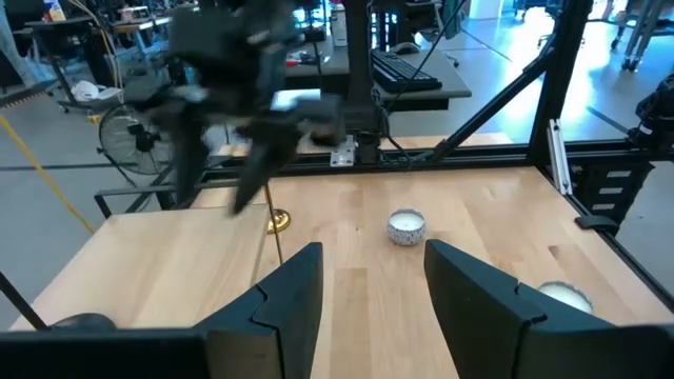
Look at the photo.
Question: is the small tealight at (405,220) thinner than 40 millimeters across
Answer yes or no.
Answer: no

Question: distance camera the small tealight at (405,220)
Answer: 55.2 centimeters

